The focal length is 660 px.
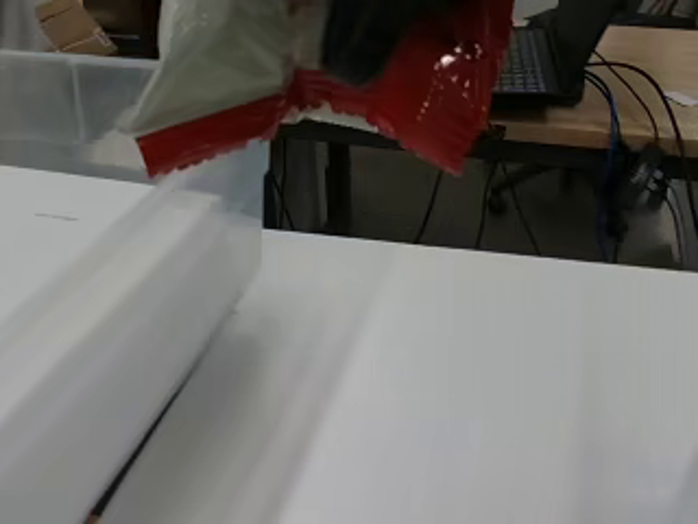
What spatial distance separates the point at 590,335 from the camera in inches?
20.19

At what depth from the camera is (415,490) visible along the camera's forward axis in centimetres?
40.9

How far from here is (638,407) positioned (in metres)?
0.457

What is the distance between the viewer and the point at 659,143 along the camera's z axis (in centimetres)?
100.2

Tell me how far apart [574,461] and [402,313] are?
0.568 ft

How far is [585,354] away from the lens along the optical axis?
19.58 inches

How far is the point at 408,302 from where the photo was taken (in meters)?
0.547

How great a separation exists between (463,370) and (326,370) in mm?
101

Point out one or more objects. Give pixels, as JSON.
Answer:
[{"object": "packet", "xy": [422, 92]}]

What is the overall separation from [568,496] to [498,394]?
3.36 inches

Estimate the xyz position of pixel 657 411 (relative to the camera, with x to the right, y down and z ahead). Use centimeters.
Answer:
(20.7, 10.2, 45.4)

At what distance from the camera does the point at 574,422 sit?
449 mm

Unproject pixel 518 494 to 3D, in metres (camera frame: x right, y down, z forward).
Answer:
(0.101, 0.142, 0.406)

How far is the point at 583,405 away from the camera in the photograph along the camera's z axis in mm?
460

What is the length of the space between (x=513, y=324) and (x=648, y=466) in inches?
5.65
